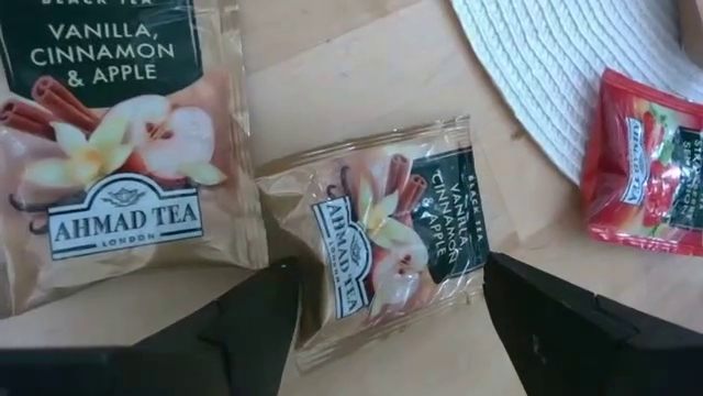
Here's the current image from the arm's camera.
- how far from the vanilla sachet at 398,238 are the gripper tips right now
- 1.3 centimeters away.
